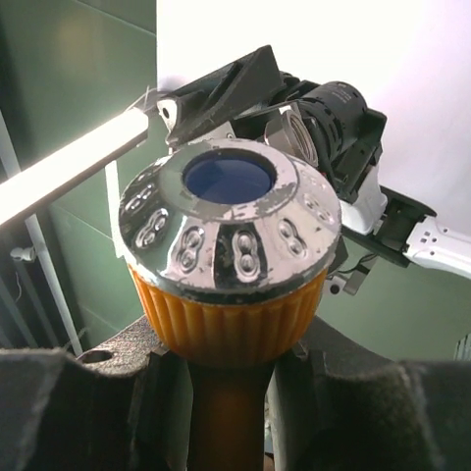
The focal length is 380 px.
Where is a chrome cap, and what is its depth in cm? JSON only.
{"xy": [243, 242], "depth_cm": 5.8}
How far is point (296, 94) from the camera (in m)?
0.321
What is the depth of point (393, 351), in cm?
115.6
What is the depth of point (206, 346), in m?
0.073
